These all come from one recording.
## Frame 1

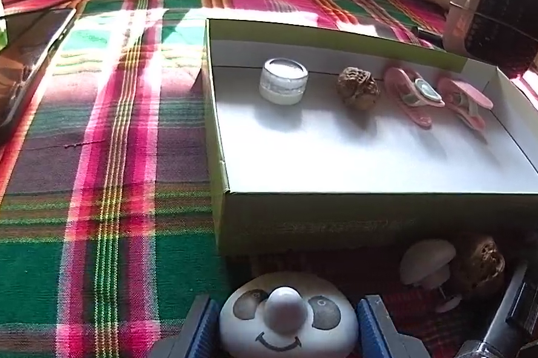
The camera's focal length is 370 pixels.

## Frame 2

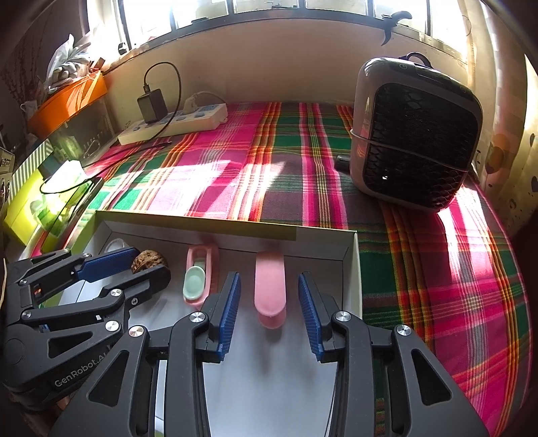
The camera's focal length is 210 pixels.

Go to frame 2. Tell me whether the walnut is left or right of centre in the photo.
left
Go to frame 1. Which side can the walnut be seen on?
right
